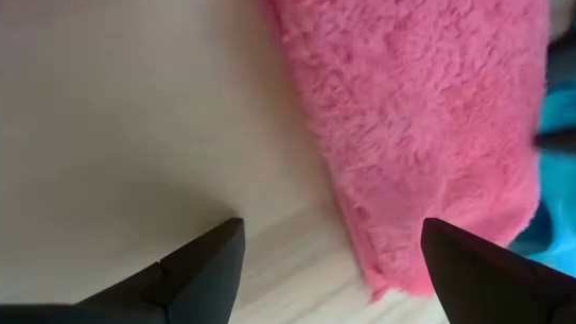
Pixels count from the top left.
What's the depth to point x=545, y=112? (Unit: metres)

0.179 meters

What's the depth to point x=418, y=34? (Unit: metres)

0.090 meters

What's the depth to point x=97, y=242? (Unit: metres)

0.086 meters

